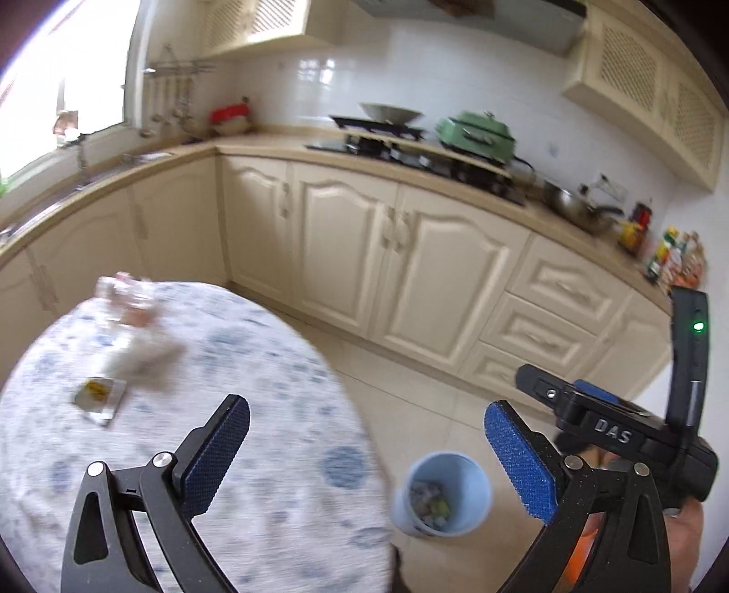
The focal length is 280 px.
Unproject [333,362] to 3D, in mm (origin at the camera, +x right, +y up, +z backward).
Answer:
(-119, -228, -1204)

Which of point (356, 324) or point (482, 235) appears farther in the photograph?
point (356, 324)

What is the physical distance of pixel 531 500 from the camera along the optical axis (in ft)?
0.217

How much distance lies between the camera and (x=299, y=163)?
872mm

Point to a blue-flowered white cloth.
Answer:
[274, 411]

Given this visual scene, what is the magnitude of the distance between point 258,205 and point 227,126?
0.697 metres

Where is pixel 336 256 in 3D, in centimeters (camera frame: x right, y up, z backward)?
(-9.1, 19.3, -103.9)

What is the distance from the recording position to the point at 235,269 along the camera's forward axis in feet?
4.272

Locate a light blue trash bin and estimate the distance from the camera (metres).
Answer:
(441, 495), 0.779 metres

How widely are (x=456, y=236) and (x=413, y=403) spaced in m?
0.676

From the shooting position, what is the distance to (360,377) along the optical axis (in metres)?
1.172

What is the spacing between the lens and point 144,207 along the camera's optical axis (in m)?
0.710

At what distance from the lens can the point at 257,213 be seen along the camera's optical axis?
1.059 meters

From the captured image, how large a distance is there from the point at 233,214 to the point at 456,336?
105.4cm

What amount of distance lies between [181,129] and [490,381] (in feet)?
6.409

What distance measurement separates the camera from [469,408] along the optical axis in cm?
112.5

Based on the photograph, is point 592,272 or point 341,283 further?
point 341,283

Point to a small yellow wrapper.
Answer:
(97, 394)

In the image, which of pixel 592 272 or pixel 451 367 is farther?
pixel 451 367

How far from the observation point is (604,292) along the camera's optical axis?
0.681 m
